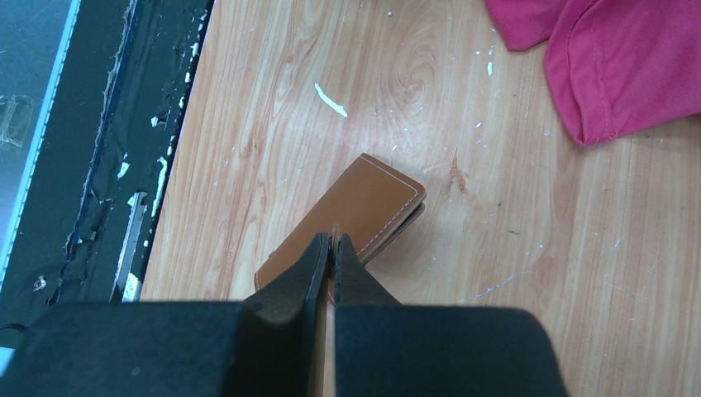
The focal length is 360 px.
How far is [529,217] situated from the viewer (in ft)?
0.696

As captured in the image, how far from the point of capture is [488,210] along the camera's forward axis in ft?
0.712

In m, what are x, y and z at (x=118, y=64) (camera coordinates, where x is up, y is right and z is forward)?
(0.106, -0.183, 0.281)

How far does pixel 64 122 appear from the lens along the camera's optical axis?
0.931 feet

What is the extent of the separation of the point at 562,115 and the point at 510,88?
0.035 metres

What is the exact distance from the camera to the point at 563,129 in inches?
8.44

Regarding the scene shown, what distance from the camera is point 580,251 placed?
204mm

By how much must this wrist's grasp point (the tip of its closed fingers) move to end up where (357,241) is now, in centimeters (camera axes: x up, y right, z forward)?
(-0.1, 1.1, 1.8)

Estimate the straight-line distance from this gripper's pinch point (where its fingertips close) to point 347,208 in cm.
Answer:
4.1

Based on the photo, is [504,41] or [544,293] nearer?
[544,293]

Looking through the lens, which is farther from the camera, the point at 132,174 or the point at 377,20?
the point at 132,174

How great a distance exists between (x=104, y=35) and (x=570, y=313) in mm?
391

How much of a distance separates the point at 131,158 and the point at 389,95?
0.202 meters

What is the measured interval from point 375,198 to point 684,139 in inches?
7.18

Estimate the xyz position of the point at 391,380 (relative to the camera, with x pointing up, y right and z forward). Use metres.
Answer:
(-0.015, 0.004, 0.029)

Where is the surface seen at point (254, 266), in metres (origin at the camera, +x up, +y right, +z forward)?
(-0.048, -0.063, 0.242)

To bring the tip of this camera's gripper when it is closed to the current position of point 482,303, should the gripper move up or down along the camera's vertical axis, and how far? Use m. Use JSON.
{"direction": "down", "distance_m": 0.044}

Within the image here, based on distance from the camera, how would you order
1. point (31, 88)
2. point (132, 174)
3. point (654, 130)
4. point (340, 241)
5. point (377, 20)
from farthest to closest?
1. point (31, 88)
2. point (132, 174)
3. point (377, 20)
4. point (654, 130)
5. point (340, 241)

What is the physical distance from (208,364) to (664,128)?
26.6 cm

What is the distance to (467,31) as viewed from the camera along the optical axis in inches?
9.19

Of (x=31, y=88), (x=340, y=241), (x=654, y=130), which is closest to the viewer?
(x=340, y=241)

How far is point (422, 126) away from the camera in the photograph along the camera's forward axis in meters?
0.232

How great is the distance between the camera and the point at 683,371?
18.8 centimetres

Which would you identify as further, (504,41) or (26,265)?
(26,265)

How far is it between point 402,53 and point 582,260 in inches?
6.68

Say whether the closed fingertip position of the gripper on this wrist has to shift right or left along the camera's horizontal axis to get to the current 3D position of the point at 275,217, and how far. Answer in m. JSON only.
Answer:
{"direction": "left", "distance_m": 0.043}

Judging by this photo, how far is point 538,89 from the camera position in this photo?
22.0 cm
